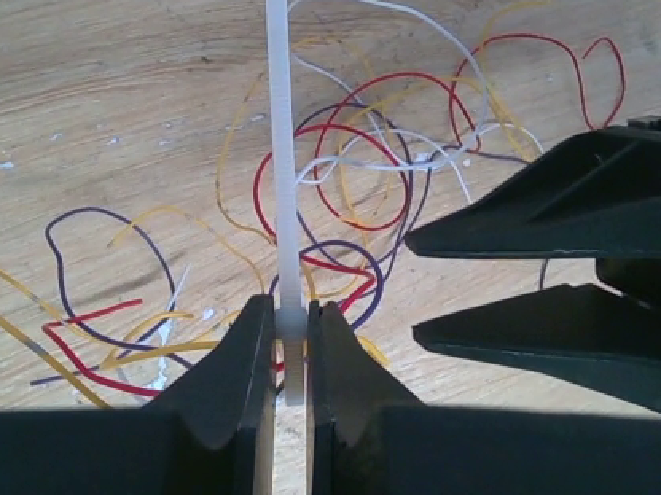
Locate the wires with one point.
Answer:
(340,164)

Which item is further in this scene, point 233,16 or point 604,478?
point 233,16

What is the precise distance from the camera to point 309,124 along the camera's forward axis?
0.355 m

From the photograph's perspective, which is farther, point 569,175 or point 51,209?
point 51,209

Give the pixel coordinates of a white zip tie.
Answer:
(277, 53)

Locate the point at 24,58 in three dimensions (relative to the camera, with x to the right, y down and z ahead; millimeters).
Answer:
(-148, -92, 291)

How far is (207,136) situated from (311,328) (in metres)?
0.222

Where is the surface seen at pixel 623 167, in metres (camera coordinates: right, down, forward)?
(0.089, -0.024, 0.194)

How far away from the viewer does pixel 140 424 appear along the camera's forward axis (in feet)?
0.129

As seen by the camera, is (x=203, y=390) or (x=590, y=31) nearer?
(x=203, y=390)

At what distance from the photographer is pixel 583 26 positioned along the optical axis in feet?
1.458

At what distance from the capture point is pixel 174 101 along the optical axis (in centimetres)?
32.2

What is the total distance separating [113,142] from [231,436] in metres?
0.271

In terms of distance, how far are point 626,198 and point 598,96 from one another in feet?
0.958

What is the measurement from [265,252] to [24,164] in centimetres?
13.0

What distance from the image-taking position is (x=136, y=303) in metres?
0.313

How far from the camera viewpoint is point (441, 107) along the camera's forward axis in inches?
15.50

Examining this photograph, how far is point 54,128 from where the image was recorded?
29.7 cm

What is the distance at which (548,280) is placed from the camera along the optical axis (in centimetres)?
42.9
